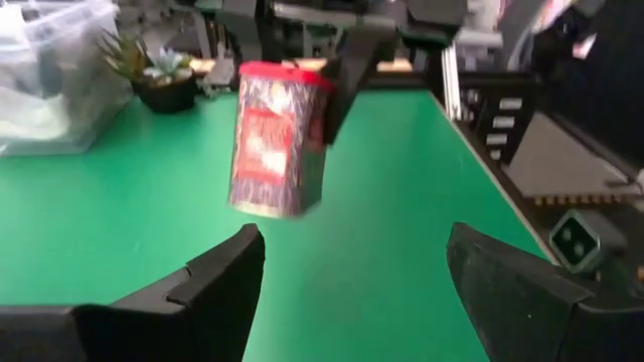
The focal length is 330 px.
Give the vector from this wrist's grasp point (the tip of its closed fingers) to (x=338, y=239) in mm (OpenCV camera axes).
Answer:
(4, 40, 242)

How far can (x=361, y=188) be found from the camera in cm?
41.9

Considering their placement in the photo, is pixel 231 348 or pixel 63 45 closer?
pixel 231 348

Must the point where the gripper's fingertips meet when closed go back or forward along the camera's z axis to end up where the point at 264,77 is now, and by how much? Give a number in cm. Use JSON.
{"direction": "forward", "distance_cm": 6.5}

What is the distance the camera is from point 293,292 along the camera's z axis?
0.990ft

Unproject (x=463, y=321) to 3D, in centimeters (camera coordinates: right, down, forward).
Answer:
(12.0, 11.9, 28.2)

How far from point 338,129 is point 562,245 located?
0.910 feet

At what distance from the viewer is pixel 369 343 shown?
10.47 inches

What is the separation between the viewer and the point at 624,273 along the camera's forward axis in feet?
0.912

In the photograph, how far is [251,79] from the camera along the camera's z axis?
177mm

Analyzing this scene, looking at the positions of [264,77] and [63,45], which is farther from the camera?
[63,45]

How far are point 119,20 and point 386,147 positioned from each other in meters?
0.504

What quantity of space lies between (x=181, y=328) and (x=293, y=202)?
0.428ft

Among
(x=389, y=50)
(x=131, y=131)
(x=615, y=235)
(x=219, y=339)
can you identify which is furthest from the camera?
(x=131, y=131)

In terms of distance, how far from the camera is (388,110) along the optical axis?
0.594 meters

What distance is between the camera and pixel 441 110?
0.598m

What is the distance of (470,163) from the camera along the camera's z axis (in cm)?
46.9

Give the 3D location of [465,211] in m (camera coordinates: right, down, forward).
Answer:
(0.168, 0.032, 0.389)

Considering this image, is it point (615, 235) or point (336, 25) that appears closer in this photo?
point (336, 25)

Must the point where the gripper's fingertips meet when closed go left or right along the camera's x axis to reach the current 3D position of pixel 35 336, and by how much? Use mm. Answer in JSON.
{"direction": "left", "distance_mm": 42}

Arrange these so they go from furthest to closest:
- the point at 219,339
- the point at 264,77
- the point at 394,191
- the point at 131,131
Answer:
the point at 131,131
the point at 394,191
the point at 264,77
the point at 219,339

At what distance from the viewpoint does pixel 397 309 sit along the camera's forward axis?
290mm

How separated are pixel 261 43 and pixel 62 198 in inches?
13.86

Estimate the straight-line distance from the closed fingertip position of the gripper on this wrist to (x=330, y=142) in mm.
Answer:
115

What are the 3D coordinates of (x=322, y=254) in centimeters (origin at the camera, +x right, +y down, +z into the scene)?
(-0.3, 7.2, 33.6)

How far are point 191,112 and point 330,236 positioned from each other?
37.5 cm

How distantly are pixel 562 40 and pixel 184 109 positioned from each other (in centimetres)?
76.3
